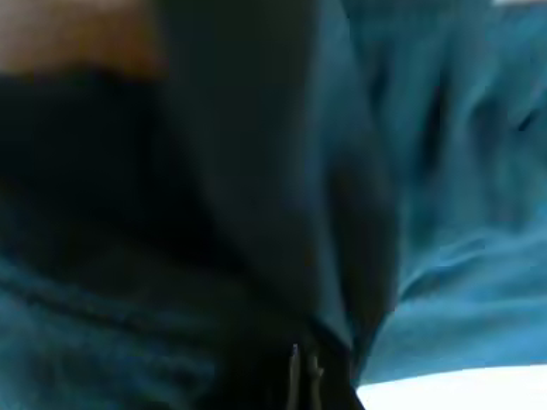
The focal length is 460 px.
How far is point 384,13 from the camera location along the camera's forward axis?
0.142 metres

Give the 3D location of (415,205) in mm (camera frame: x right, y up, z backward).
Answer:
(56, 0, -175)

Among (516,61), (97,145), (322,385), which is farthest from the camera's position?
(97,145)

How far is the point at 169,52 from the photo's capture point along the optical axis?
5.83 inches

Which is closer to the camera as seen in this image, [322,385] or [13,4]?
[322,385]

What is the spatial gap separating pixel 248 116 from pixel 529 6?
95mm

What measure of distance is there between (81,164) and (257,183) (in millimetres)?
67

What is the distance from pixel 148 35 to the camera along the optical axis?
0.508 feet

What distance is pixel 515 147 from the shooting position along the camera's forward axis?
16.4cm

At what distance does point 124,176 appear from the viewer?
0.170 meters

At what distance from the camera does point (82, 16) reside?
0.160m

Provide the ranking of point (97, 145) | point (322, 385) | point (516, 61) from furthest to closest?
point (97, 145) → point (516, 61) → point (322, 385)

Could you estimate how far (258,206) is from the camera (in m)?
0.155

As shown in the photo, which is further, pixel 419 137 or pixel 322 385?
pixel 419 137

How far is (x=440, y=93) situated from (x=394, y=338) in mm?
134

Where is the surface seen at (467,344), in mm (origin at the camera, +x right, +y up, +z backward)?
(104, -75, -237)

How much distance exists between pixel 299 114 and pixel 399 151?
0.044 m

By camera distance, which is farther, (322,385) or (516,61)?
(516,61)

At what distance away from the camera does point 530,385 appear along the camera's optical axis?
0.263 meters

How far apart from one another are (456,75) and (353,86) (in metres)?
0.035

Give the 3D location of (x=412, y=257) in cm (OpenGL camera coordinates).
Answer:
(5.8, -2.2, -18.5)

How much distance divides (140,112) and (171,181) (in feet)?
0.087

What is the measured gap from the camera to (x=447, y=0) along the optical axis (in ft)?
0.452
